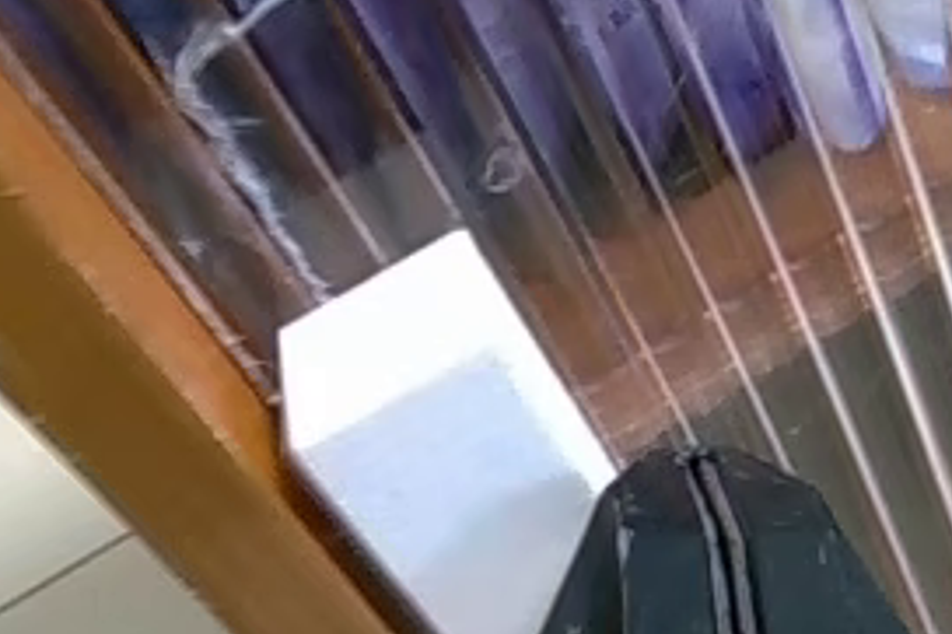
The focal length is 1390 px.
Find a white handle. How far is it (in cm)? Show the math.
Pixel: (439, 460)
Edges: (356, 538), (572, 402)
Size in the image = sqrt((572 - 356)^2 + (538 - 402)^2) = 255 px
Physical size: about 1.8 cm
Distance = focal length * physical size / size in the image = 1390 * 1.8 / 255 = 9.8 cm
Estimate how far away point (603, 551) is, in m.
0.092
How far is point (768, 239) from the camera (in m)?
0.114
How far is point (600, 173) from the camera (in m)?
0.107
